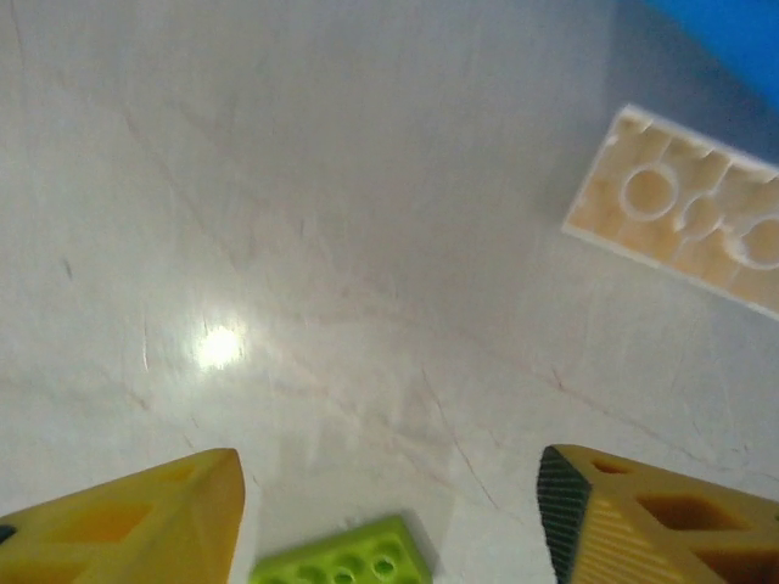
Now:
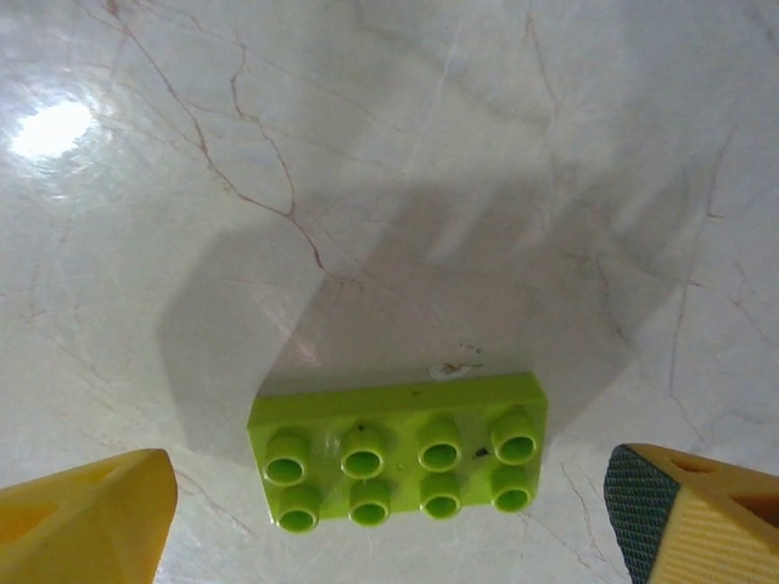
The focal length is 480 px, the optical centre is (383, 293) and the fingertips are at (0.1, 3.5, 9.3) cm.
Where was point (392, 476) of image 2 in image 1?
out of view
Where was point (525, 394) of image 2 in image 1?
[400, 526]
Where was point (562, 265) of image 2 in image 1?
[377, 450]
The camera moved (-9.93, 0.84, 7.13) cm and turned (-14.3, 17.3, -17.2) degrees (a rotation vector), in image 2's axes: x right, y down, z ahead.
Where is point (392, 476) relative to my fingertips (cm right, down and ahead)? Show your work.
In image 1: out of view, so can't triangulate
Estimated depth ≈ 10.5 cm
Right of the camera = (x − centre x) × depth / focal length = (392 − 383) × 10.5 / 480 = 0.2 cm
Down from the camera = (y − centre y) × depth / focal length = (476 − 293) × 10.5 / 480 = 4.0 cm
From the fingertips = (right, down, depth) − fingertips = (0.2, 4.0, 10.5) − (0.1, 3.5, 9.3) = (0.1, 0.5, 1.2) cm
Between the fingers? maybe
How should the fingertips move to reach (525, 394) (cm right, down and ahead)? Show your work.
In image 1: (400, 526)
Lens distortion: small
Corrected for the turn = (400, 526) rotated by (14.3, -17.3, 17.2) degrees = (207, 374)
Parallax in x = 207 − 525 = -318 px
Pixels from centre = 207 − 383 = -176 px
Depth = (focal length × move right − pixels from centre × move ahead) / parallax = (480 × (-9.93) − (-176) × 7.13) / (-318) = (-4766.4 − (-1254.88)) / (-318) = -3511.52 / (-318) = 11.0 cm
Right of the camera = (x − centre x) × depth / focal length = (525 − 383) × 11.0 / 480 = 3.3 cm
Down from the camera = (y − centre y) × depth / focal length = (394 − 293) × 11.0 / 480 = 2.3 cm
From the fingertips = (right, down, depth) − fingertips = (3.3, 2.3, 11.0) − (0.1, 3.5, 9.3) = (3.2, -1.2, 1.7) cm
Between the fingers? no
